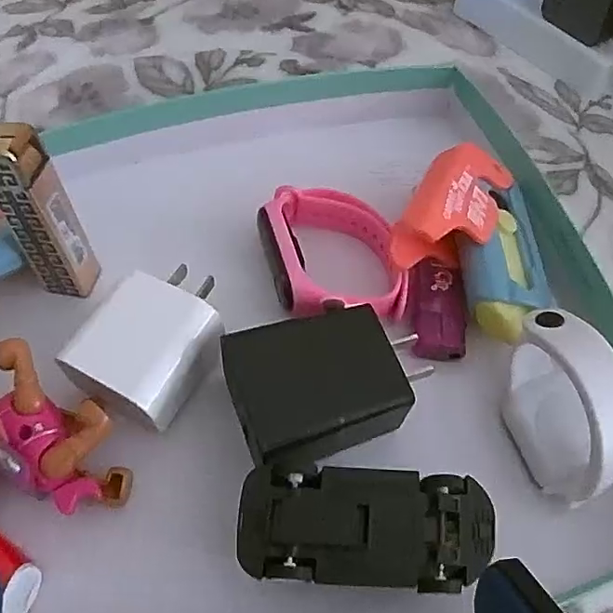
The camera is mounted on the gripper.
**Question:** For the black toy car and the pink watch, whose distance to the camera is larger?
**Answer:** The pink watch

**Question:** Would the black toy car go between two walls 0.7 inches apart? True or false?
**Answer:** False

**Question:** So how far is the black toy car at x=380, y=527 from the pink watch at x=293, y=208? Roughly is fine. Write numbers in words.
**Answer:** Five inches

